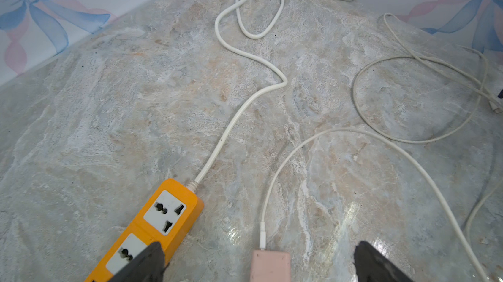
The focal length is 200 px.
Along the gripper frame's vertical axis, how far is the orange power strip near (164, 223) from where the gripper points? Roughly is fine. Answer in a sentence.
Shift 86 mm down.
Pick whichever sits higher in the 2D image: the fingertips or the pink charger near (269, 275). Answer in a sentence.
The fingertips are higher in the 2D image.
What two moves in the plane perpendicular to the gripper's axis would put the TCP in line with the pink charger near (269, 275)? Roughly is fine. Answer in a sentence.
Go 9 mm to the right and 120 mm down.
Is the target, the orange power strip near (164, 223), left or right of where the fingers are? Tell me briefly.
Left, no doubt.
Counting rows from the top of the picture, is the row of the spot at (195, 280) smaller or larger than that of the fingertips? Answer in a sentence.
The row number is larger for the spot at (195, 280).
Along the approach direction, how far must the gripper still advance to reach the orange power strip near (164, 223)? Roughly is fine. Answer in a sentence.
I'd say 89 mm.
